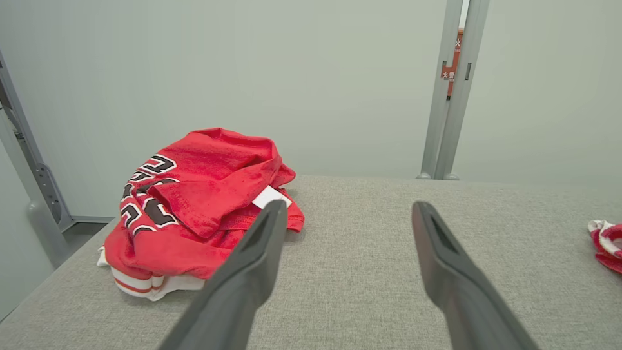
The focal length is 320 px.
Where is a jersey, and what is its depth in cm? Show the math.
Position in the image: (197, 198)
Edge pixels: (97, 266), (282, 160)
Apparent span = √((282 - 97)² + (266 - 160)²) = 213 px
True span ≈ 20.6 cm
Depth = focal length · true span / apparent span = 320 · 20.6 / 213 = 30.9 cm
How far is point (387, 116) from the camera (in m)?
0.71
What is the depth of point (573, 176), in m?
0.77
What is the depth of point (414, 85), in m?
0.68
